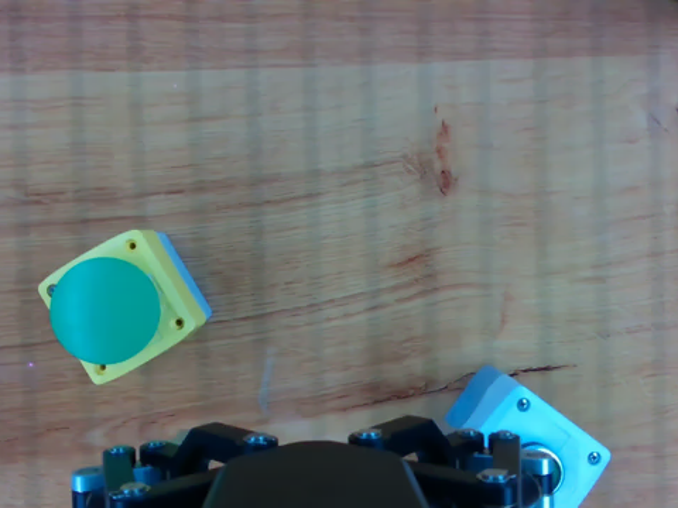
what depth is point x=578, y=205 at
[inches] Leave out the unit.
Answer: 17.9
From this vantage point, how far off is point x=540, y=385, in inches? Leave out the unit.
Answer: 17.8
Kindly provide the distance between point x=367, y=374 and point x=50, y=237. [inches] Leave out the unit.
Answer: 9.5
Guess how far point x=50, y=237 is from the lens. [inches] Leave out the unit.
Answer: 17.2
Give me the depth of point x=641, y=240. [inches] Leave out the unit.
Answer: 18.0
